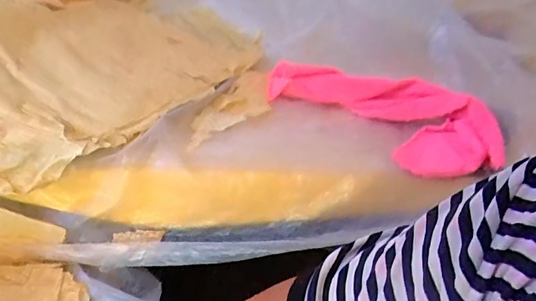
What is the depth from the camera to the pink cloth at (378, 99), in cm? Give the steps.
Edge pixels: (268, 76), (505, 156)
Real size parallel to the image plane ≈ 33.5 cm
Size in the image = √((505 - 268)² + (156 - 76)²) = 250 px
Focal length ≈ 430 px
Distance = focal length × real size / size in the image = 430 × 33.5 / 250 = 57.6 cm
